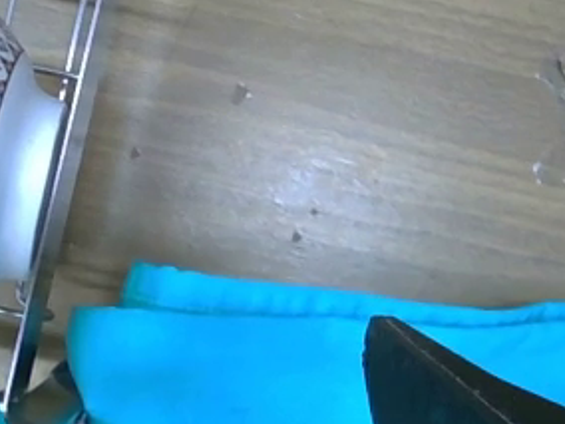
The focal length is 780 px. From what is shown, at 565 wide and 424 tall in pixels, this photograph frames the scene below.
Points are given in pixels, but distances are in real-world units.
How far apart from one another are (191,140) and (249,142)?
2.3 cm

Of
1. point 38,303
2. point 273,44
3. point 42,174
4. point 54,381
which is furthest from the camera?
point 273,44

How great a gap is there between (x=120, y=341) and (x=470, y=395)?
16.5 cm

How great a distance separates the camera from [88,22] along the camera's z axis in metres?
0.305

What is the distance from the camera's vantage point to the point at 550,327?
0.956ft

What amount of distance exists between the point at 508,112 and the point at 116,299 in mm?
168

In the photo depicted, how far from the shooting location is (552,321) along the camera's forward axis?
292 mm

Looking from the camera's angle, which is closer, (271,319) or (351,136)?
(271,319)

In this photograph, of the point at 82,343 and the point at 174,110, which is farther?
the point at 174,110

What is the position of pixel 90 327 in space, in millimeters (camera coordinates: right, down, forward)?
(-62, 38, 248)

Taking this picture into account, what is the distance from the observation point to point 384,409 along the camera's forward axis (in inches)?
5.44

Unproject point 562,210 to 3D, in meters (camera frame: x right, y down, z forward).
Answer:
(0.106, -0.001, 0.318)

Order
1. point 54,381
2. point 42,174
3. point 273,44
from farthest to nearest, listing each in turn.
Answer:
1. point 273,44
2. point 54,381
3. point 42,174

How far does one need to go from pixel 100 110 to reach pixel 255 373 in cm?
12.0

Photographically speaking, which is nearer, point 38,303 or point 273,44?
point 38,303

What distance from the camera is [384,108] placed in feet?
1.028

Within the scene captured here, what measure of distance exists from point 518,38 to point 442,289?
101mm

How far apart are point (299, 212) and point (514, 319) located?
0.086 m

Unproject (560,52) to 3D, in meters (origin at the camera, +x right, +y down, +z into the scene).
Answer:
(0.106, -0.061, 0.320)

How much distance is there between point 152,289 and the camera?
10.04 inches

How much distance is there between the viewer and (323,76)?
1.023 feet

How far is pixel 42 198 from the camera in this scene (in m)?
0.202

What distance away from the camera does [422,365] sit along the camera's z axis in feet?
0.391
